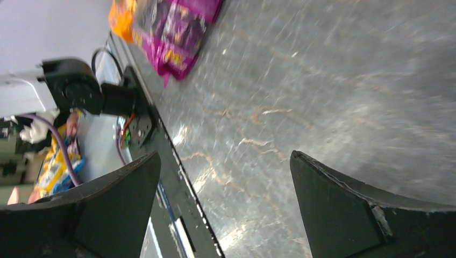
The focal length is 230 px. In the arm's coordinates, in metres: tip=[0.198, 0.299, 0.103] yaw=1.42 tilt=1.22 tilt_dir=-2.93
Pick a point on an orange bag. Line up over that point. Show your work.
Orange bag: pixel (122, 23)
Going straight down, the gripper lands at: (295, 161)
Offset right in the image ~ -0.272 m
Offset up in the image ~ 0.242 m
Image right, in the arm's axes = (cos(yaw), sin(yaw)) = (cos(1.42), sin(1.42)) = (0.150, 0.989)
Image up, in the arm's axes = (-sin(yaw), cos(yaw)) = (-0.989, 0.150)
Move = offset right * image right + offset up * image up = -0.272 * (0.150, 0.989) + 0.242 * (-0.989, 0.150) = (-0.280, -0.233) m
Target = tip + move = (0.198, 0.299) + (-0.280, -0.233) = (-0.082, 0.066) m
Length of the move = sqrt((-0.280)**2 + (-0.233)**2) = 0.364 m
Lined up already (within 0.02 m)? 0.364 >= 0.02, so no
